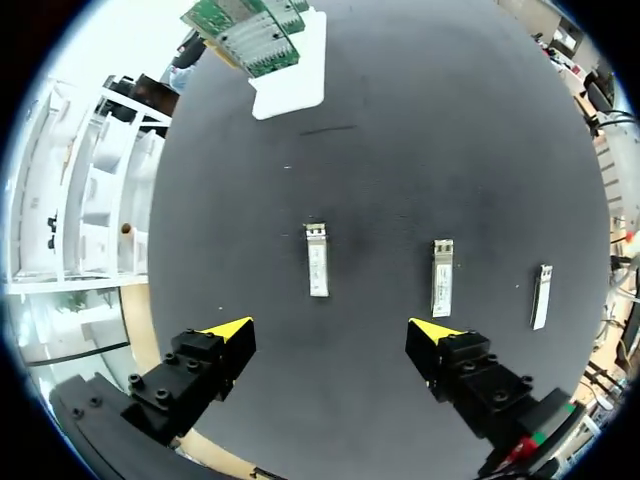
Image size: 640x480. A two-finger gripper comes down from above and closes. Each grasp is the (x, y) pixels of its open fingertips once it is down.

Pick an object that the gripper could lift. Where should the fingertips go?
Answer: [[418, 280], [462, 278]]

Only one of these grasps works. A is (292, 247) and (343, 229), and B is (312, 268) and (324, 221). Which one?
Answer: A

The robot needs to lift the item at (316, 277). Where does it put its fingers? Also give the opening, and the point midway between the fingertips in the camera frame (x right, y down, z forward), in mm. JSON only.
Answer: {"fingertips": [[285, 256], [356, 255]], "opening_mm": 60, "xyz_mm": [-8, 9, 166]}

